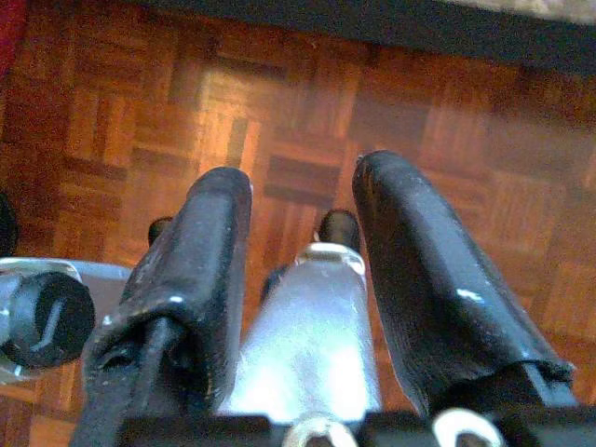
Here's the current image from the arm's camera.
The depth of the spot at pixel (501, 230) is 66 centimeters.
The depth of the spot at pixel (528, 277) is 66 centimeters.
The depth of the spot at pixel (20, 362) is 31 centimeters.
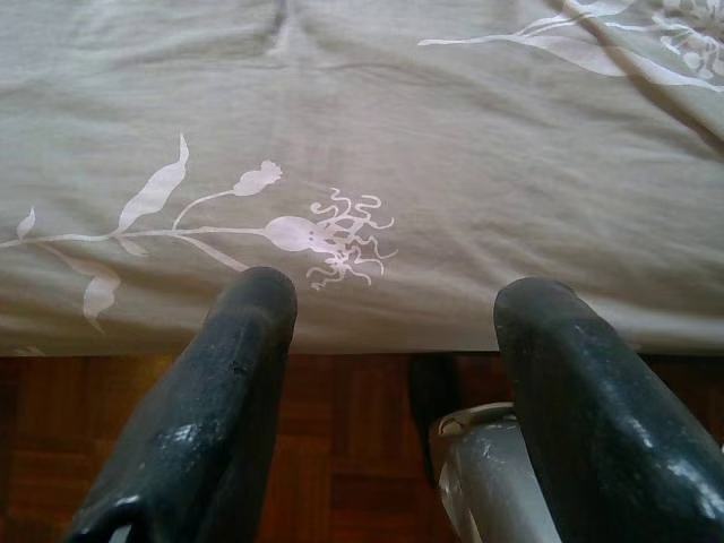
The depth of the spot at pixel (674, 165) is 24 centimeters.
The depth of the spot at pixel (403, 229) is 25 centimeters.
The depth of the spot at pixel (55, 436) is 82 centimeters.
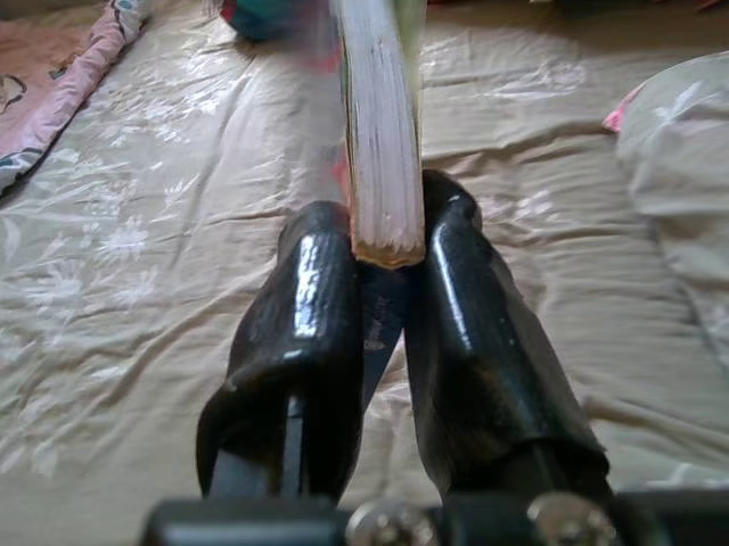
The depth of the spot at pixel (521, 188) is 55 centimeters.
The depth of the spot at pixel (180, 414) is 45 centimeters.
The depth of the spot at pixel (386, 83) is 7 centimeters.
